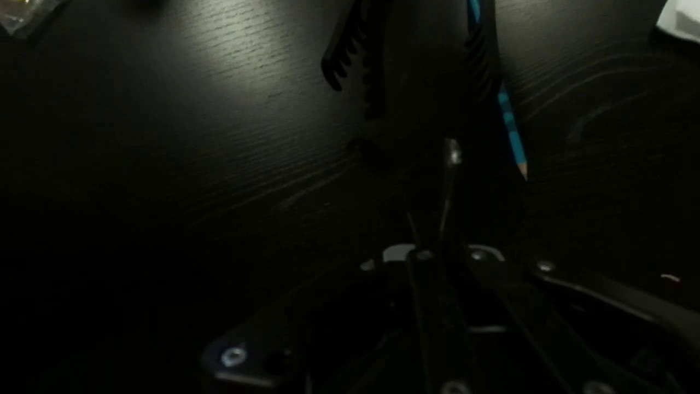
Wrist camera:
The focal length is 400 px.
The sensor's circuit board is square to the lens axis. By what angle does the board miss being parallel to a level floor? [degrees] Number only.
10
